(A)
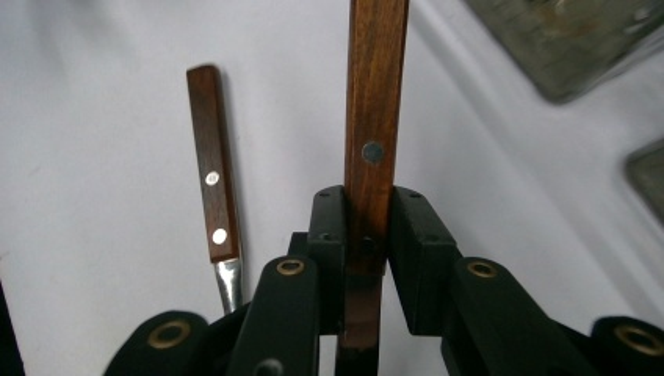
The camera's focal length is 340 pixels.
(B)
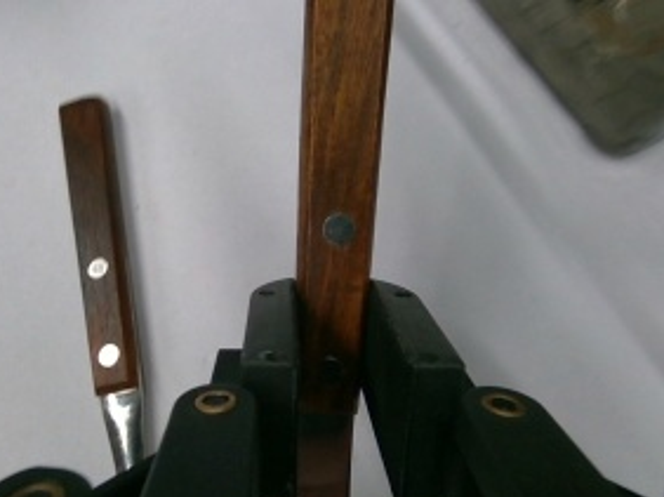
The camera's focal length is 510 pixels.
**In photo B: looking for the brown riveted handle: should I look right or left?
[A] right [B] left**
B

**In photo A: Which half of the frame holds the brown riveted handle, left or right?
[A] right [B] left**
B

